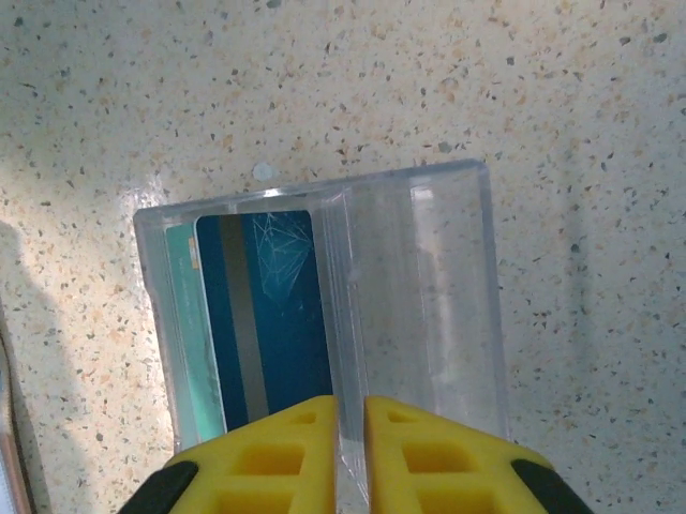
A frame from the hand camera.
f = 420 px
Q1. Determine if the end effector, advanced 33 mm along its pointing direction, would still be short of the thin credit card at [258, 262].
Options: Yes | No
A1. Yes

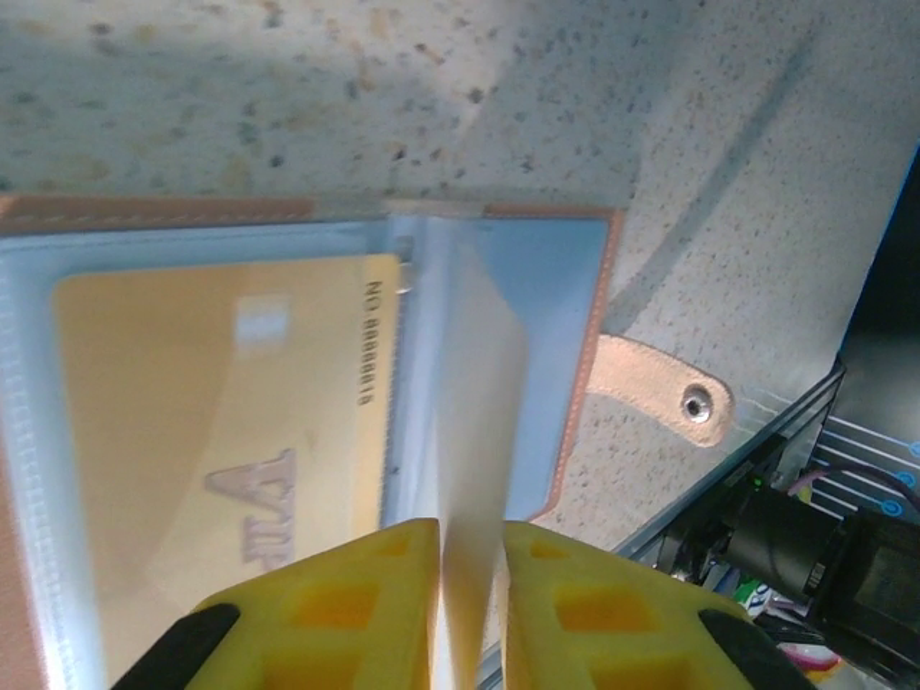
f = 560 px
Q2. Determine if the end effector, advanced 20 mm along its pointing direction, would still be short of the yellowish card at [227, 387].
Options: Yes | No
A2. No

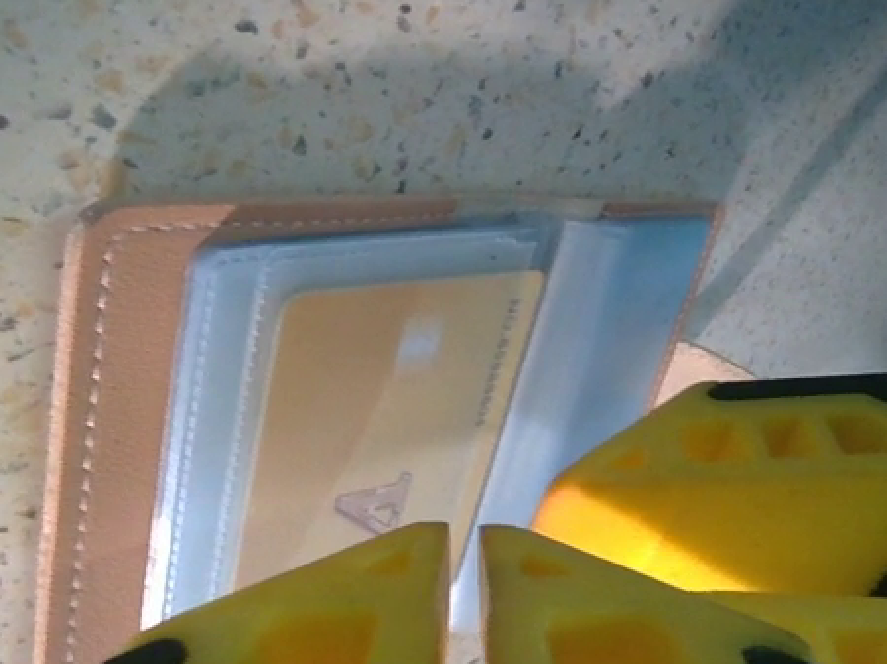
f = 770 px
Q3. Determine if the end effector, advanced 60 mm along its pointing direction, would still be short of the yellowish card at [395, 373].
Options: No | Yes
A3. No

